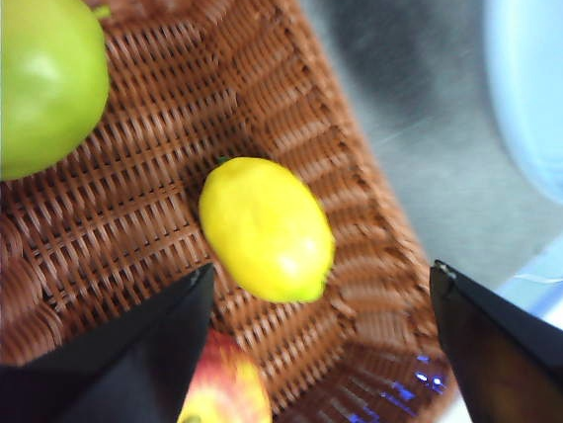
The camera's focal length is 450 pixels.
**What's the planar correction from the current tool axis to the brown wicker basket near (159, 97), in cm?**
Left 8.9 centimeters; up 3.1 centimeters.

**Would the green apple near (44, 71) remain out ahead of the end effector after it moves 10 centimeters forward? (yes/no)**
No.

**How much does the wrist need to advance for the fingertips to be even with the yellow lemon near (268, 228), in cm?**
Roughly 6.8 centimeters.

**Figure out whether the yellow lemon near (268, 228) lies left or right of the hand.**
Left.

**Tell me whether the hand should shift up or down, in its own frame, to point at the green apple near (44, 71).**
Up.

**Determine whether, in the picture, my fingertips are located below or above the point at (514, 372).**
Above.

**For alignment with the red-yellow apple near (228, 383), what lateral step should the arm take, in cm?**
Left 3.7 centimeters.

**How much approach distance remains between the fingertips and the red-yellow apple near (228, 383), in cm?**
Roughly 2.2 centimeters.

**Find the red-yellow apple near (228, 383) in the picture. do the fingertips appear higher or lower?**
Higher.

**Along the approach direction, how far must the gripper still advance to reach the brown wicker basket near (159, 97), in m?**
Roughly 0.131 meters.

